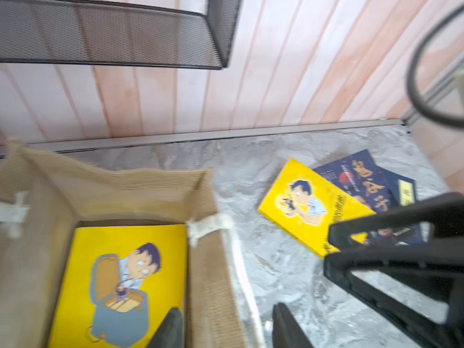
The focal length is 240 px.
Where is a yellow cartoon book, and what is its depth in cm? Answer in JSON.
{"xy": [305, 204], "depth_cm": 49.5}
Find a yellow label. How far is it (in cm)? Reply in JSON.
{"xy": [405, 186], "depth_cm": 58.9}
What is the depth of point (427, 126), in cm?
72.1
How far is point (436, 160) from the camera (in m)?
0.715
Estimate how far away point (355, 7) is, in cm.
43.2
